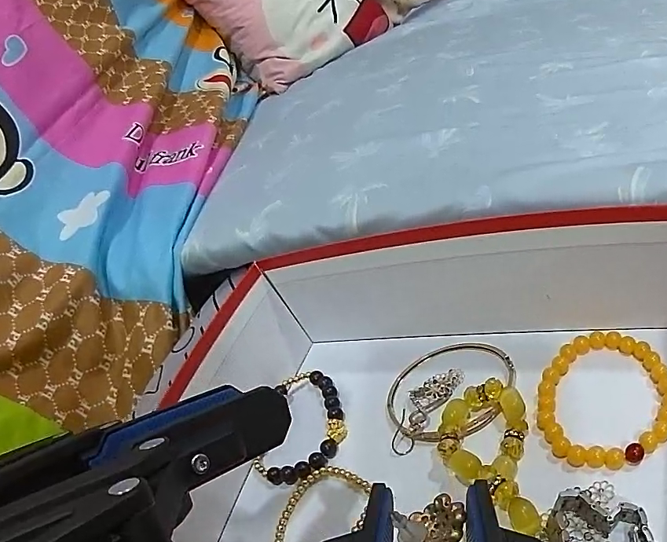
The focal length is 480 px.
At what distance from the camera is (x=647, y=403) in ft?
0.512

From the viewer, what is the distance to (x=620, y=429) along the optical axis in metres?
0.154

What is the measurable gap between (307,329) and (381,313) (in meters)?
0.053

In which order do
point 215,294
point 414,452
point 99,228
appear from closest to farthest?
point 414,452
point 215,294
point 99,228

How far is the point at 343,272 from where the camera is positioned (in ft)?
0.790

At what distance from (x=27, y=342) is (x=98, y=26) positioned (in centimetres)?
48.2

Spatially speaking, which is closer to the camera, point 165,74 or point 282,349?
point 282,349

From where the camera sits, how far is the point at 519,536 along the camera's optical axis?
83 millimetres

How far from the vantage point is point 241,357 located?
0.245 metres

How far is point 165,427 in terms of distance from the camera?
117 millimetres

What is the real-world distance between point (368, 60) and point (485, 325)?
0.597m

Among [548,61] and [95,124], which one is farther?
[95,124]

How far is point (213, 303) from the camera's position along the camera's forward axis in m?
0.393

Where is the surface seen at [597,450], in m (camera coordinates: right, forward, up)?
(0.095, 0.148, -0.062)

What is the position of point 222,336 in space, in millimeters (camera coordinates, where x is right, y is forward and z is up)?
(-55, 237, -31)

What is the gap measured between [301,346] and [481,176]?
0.482ft

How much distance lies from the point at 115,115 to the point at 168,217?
241mm

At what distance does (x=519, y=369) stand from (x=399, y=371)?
2.42 inches

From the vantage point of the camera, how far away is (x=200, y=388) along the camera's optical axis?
22.0cm

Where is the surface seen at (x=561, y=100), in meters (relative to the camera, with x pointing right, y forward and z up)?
(0.163, 0.329, 0.139)

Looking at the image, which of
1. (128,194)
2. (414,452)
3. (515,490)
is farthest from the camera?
(128,194)

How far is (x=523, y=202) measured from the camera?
24.7cm

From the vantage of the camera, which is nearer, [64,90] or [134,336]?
[134,336]
